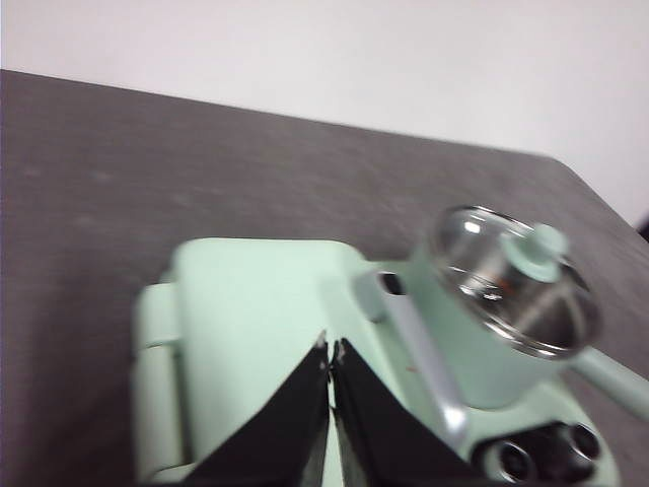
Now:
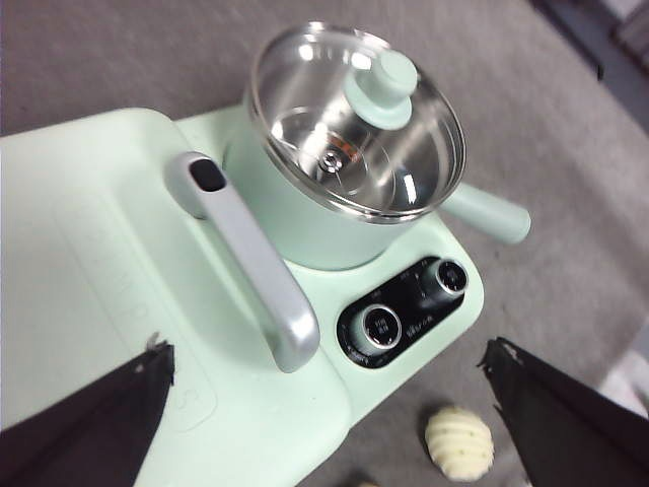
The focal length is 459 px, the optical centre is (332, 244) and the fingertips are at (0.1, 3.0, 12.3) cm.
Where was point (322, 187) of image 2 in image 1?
[482, 309]
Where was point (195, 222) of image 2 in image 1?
[370, 326]
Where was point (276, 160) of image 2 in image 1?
[444, 284]
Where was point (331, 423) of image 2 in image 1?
out of view
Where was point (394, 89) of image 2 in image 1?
[547, 248]
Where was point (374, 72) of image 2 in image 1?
[530, 239]
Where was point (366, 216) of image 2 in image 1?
[515, 342]
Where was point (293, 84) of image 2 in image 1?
[458, 246]
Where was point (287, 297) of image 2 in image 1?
[445, 389]
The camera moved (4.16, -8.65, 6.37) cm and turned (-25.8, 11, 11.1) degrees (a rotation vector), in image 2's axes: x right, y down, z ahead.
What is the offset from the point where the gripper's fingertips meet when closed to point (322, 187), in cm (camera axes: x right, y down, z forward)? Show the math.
Match in image 1: (482, 309)
Lens distortion: small
Corrected for the turn = (482, 309) rotated by (25.8, -11, -11.1) degrees = (383, 77)
Shift in y = 77 − 187 = -110 px
Pixels from centre = 77 − 244 = -167 px
Depth = (focal length × move down − pixels from centre × move ahead) ÷ shift = (459 × (-8.65) − (-167) × 6.37) ÷ (-110) = (-3970.35 − (-1063.79)) ÷ (-110) = -2906.56 ÷ (-110) = 26.4 cm
Right of the camera = (x − centre x) × depth ÷ focal length = (322 − 332) × 26.4 ÷ 459 = -0.6 cm
Down from the camera = (y − centre y) × depth ÷ focal length = (187 − 244) × 26.4 ÷ 459 = -3.3 cm
Offset = (right, down, depth) − fingertips = (-0.6, -3.3, 26.4) − (0.1, 3.0, 12.3) = (-0.7, -6.3, 14.1) cm
Would closing now pinch that exact spot? no
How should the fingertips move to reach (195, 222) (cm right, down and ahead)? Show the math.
Match in image 1: (370, 326)
Lens distortion: small
Corrected for the turn = (370, 326) rotated by (25.8, -11, -11.1) degrees = (275, 116)
Shift in y = 116 − 222 = -106 px
Pixels from centre = 116 − 244 = -128 px
Depth = (focal length × move down − pixels from centre × move ahead) ÷ shift = (459 × (-8.65) − (-128) × 6.37) ÷ (-106) = (-3970.35 − (-815.36)) ÷ (-106) = -3154.99 ÷ (-106) = 29.8 cm
Right of the camera = (x − centre x) × depth ÷ focal length = (195 − 332) × 29.8 ÷ 459 = -8.9 cm
Down from the camera = (y − centre y) × depth ÷ focal length = (222 − 244) × 29.8 ÷ 459 = -1.4 cm
Offset = (right, down, depth) − fingertips = (-8.9, -1.4, 29.8) − (0.1, 3.0, 12.3) = (-9.0, -4.4, 17.5) cm
Would closing now pinch that exact spot? no
